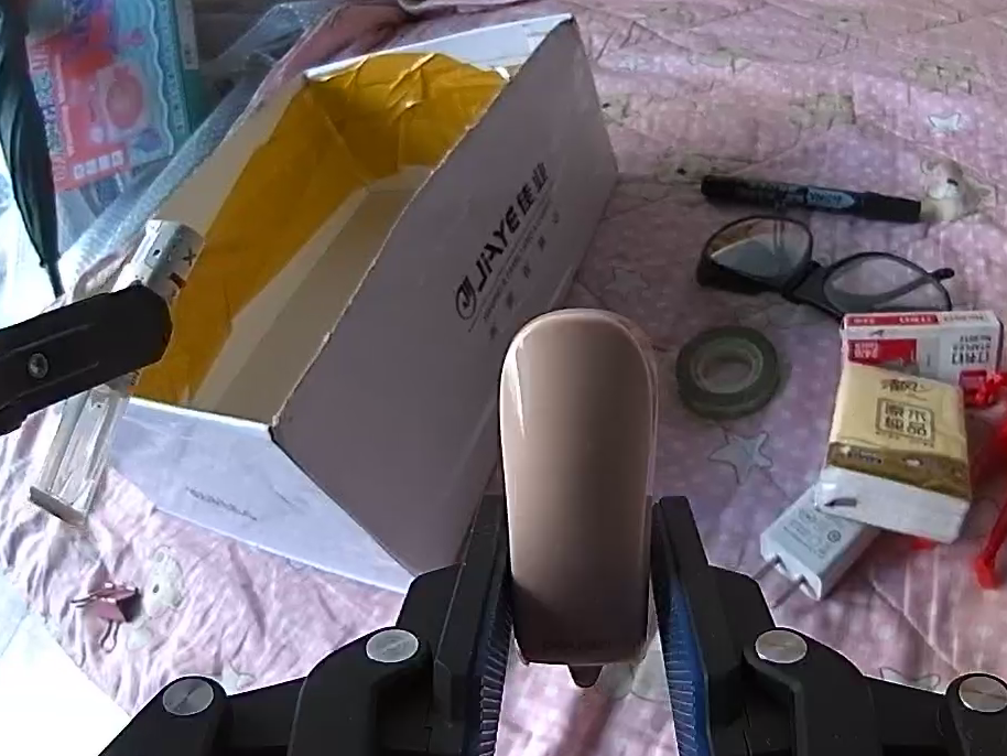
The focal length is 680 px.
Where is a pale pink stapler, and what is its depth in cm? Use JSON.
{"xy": [575, 378], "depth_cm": 9.5}
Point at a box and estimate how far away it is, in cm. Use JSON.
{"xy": [318, 418], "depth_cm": 20.1}
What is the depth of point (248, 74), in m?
0.784
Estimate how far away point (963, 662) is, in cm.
19.1
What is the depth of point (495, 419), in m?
0.305
